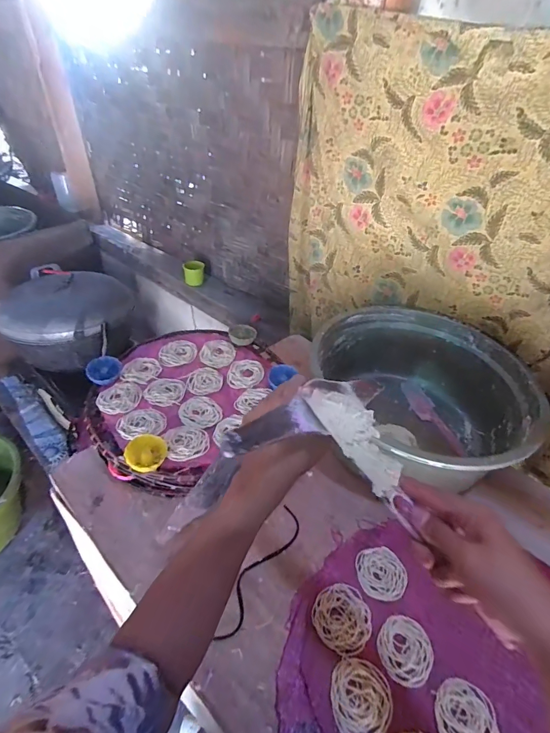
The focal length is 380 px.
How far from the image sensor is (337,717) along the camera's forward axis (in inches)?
18.18

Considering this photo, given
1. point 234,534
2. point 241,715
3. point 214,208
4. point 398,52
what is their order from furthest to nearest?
point 214,208
point 398,52
point 241,715
point 234,534

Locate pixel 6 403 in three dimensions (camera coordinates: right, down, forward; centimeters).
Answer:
(-100.9, 13.8, 144.1)

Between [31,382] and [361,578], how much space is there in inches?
56.16

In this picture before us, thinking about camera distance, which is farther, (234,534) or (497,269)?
(497,269)

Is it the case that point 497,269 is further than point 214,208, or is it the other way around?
point 214,208

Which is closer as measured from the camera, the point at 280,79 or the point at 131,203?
the point at 280,79

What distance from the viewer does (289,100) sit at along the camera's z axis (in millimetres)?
931

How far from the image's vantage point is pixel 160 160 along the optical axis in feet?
4.615

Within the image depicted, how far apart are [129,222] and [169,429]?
1495mm

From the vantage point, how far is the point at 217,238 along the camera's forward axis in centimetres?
137.2

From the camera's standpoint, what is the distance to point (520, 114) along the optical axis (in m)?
0.567

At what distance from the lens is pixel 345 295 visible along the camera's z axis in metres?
0.971

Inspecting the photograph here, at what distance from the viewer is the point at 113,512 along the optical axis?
63.5 centimetres

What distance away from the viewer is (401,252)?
0.819 metres

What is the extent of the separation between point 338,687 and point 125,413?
1.657 feet

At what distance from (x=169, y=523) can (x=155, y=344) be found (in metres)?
0.407

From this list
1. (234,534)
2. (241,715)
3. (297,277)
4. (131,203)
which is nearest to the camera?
(234,534)

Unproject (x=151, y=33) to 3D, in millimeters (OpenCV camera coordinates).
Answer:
(-371, -1001, 1117)

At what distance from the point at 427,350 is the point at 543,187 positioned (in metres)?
0.385

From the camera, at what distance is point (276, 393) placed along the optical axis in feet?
1.362

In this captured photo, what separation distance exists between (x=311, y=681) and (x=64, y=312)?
1.269 meters

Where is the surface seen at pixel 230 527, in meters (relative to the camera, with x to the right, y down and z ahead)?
(-0.045, 0.162, 0.392)
